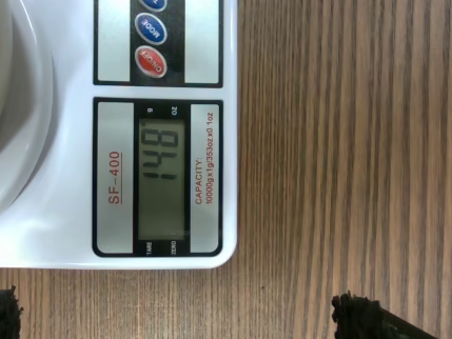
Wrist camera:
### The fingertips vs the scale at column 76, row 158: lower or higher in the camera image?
In the camera image, the fingertips appear lower than the scale at column 76, row 158.

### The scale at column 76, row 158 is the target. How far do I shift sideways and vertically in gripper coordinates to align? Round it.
Move the gripper 0.05 meters left and 0.02 meters up.

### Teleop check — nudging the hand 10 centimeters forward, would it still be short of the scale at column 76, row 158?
no

